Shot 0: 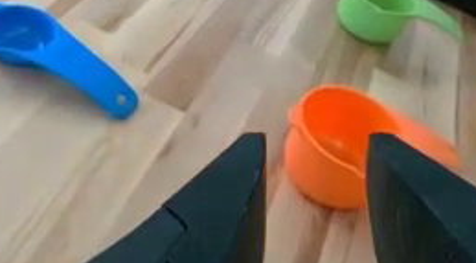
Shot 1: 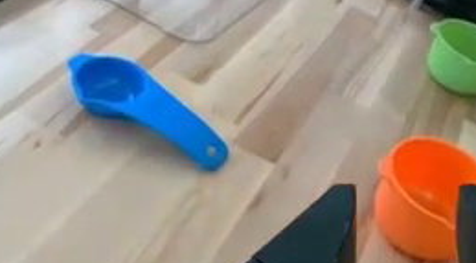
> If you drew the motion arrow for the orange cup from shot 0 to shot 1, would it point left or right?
right
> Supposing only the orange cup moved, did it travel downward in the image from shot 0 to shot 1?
yes
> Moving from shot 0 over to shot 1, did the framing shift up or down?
up
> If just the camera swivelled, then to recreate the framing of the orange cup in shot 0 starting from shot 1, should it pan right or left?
right
